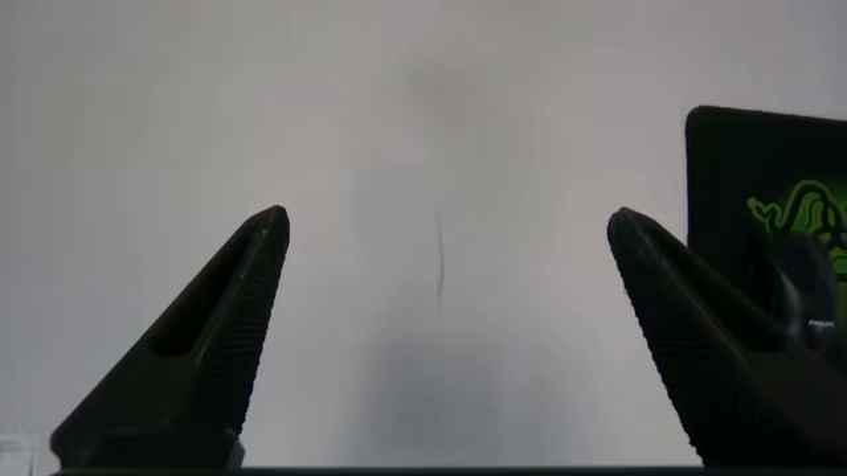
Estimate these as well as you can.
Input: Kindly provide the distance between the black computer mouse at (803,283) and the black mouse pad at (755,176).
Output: 10 centimetres
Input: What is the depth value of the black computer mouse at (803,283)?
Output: 33 centimetres
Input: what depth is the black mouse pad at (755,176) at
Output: 37 centimetres
